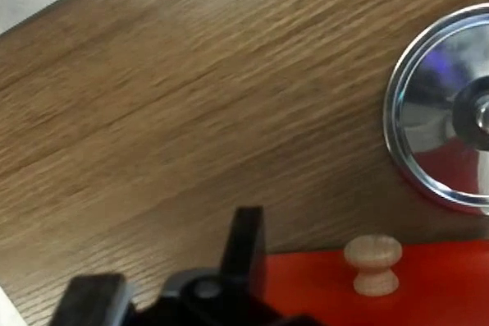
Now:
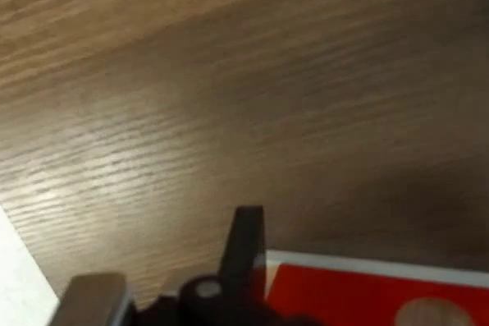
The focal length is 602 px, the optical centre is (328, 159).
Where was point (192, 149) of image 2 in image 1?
hidden
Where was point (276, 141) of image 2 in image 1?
hidden
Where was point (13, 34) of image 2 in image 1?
[55, 219]
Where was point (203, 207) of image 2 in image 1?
hidden
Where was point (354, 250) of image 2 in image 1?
out of view
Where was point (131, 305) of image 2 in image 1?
on the gripper
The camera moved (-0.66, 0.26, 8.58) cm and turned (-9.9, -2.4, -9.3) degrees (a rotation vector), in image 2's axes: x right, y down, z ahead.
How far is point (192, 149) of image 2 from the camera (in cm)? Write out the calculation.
Match in image 1: hidden, so can't triangulate
Depth by eye ~ 23.7 cm
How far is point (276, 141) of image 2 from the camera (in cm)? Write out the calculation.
Match in image 1: hidden, so can't triangulate
Depth by eye ~ 22.9 cm
